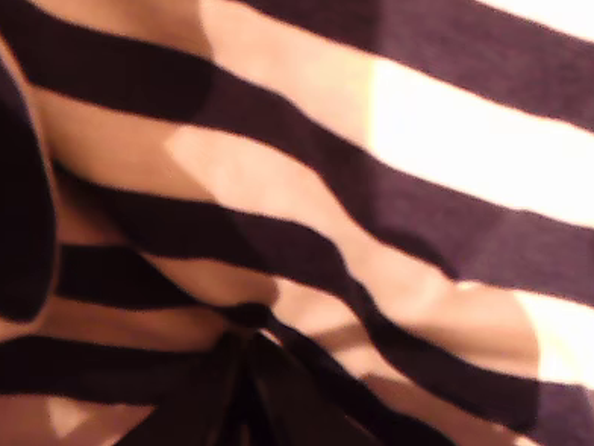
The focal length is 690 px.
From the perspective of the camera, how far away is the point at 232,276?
0.392 ft

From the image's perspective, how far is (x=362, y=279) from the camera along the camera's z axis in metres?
0.120

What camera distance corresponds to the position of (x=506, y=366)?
4.90 inches

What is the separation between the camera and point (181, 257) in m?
0.117

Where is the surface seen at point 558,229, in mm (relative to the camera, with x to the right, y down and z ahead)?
(42, 1, 117)

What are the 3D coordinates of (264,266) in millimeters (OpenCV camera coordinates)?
(-6, 8, 119)

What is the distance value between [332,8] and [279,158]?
0.025 m

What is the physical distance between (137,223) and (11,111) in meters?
0.027

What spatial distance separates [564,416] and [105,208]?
3.44 inches

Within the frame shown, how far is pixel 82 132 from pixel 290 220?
0.124 ft

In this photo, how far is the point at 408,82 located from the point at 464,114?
1.0 cm

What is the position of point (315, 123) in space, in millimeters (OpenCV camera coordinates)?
(3, -16, 112)

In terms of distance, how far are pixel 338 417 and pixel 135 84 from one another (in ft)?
0.199

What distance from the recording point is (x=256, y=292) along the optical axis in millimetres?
121

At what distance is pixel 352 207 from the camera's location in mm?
116

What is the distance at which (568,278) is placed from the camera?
12.0 cm

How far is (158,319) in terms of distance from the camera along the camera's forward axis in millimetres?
123

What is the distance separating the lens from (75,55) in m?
0.108
